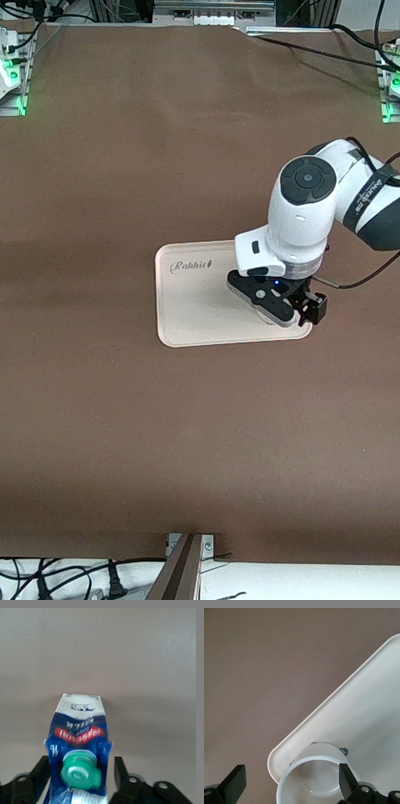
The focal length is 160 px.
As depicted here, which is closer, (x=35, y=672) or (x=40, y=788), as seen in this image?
(x=40, y=788)

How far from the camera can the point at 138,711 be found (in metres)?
0.327

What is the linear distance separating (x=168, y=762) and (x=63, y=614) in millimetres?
374

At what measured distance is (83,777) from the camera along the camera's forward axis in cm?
13.3

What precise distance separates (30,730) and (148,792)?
0.288 meters

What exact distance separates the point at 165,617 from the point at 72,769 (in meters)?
0.289

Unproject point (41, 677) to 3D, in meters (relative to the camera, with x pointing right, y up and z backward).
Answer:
(-0.108, 0.055, -0.300)

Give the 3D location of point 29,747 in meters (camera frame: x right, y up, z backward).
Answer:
(-0.153, -0.093, -0.345)

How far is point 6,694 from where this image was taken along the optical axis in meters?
0.308

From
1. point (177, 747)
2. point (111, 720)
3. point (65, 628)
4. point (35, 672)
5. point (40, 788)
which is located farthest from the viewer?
point (177, 747)

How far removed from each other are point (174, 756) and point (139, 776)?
0.303 feet

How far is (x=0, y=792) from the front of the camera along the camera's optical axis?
0.104 meters

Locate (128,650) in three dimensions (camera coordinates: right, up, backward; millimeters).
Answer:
(55, 102, -291)

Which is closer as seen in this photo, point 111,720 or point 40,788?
point 40,788

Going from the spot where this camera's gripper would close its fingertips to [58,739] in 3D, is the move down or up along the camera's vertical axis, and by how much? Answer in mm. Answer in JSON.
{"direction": "up", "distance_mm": 31}

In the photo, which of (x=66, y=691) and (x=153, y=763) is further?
(x=153, y=763)

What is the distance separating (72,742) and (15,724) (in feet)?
0.779

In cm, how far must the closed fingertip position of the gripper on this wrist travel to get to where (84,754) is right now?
3.1

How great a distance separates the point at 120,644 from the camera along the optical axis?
0.287m

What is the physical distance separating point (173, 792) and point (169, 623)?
0.280m

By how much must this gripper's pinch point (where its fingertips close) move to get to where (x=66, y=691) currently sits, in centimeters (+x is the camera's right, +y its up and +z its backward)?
(-4.7, 9.0, -14.6)

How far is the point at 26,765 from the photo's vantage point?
14.08 inches

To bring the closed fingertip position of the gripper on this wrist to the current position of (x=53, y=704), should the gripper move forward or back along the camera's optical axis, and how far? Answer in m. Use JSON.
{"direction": "forward", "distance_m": 0.154}

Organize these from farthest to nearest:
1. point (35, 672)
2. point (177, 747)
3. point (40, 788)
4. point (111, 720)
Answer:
point (177, 747) → point (111, 720) → point (35, 672) → point (40, 788)

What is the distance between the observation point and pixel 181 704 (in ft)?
1.068

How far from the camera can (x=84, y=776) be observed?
0.436ft

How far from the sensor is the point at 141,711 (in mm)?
327
